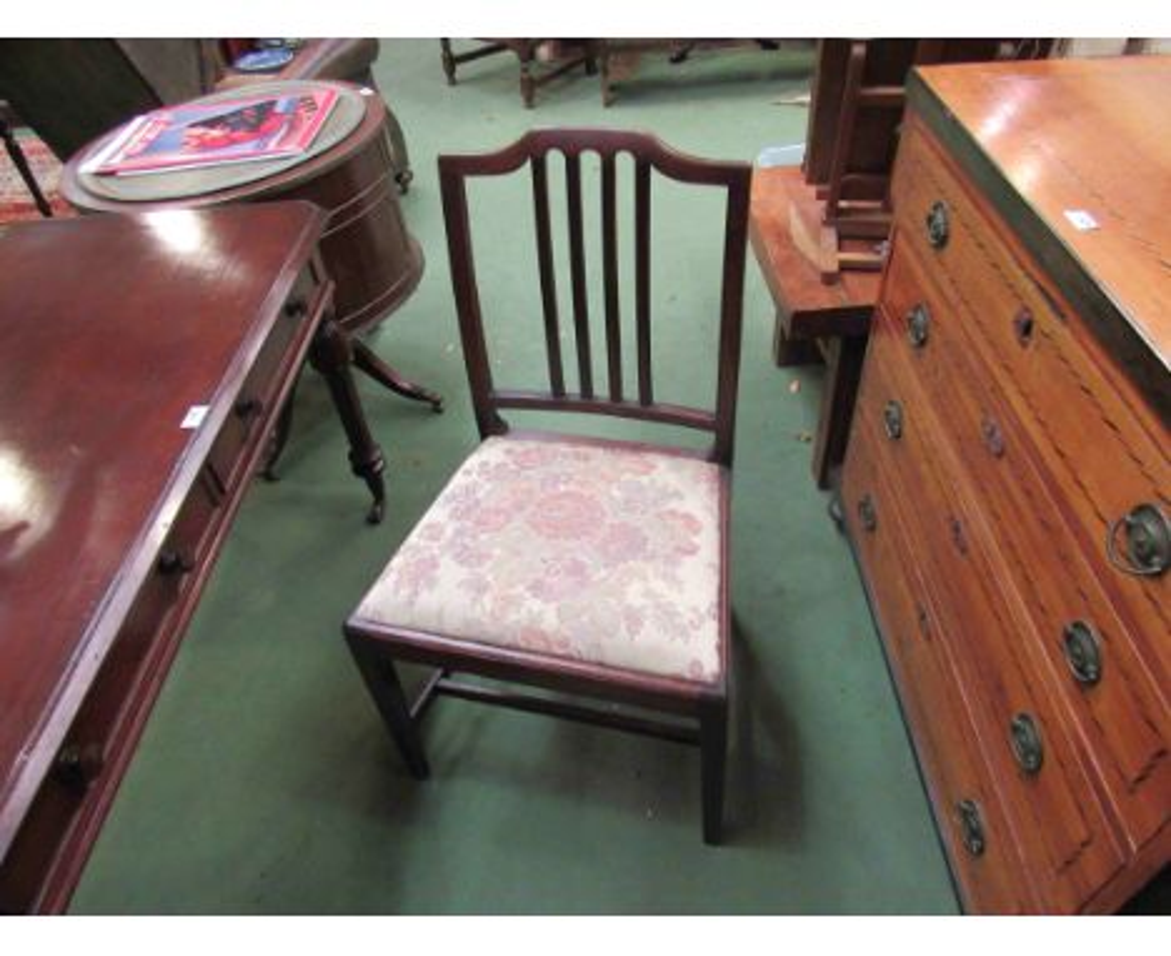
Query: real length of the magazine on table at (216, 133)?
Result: 0.316 metres
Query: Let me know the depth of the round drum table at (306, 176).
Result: 0.965 metres
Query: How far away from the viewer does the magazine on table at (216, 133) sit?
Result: 1.042 metres
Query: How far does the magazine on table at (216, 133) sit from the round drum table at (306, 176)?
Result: 0.177 metres
